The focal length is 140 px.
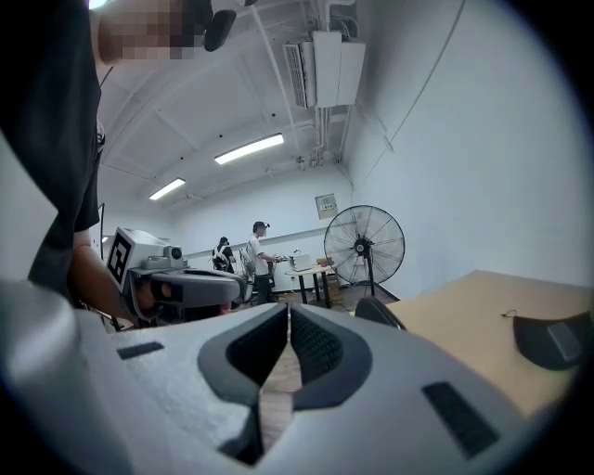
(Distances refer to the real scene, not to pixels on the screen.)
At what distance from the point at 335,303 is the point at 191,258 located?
14.689 feet

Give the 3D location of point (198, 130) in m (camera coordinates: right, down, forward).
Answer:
(-1.684, -2.017, 1.971)

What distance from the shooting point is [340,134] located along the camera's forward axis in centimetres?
253.1

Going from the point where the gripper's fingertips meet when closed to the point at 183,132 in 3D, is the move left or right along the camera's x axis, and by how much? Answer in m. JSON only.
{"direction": "left", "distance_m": 1.930}

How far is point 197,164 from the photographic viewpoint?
9.158ft

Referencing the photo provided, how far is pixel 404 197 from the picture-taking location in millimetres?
1380

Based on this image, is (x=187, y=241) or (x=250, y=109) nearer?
(x=250, y=109)

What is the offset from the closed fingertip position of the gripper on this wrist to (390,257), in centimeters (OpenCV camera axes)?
(94.4, 13.1, 100.0)

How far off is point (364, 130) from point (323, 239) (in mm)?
2461

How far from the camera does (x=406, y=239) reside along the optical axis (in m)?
1.47

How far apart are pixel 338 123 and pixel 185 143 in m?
3.10

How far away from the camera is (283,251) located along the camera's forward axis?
11.753ft

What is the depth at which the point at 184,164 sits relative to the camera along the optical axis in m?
2.65

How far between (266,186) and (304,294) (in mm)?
2832

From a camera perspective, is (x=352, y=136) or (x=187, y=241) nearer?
(x=352, y=136)

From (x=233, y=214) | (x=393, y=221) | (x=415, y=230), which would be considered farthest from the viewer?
(x=233, y=214)

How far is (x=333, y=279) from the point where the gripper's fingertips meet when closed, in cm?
326.7

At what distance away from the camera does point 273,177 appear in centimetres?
360.7

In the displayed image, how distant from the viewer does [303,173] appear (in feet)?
11.42

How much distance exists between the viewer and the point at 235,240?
148.45 inches

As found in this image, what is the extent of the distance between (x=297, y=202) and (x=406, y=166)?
256.0 cm

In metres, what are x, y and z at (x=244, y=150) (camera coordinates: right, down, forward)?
(-0.723, -1.451, 2.065)

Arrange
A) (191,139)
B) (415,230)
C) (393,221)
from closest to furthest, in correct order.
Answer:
(393,221)
(415,230)
(191,139)

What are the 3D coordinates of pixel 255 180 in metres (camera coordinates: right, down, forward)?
(-0.898, -1.593, 3.691)

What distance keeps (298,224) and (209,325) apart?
3448 millimetres

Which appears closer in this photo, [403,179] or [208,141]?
[403,179]

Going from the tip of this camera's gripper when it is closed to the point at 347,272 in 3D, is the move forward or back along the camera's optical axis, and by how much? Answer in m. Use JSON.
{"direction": "forward", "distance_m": 1.290}
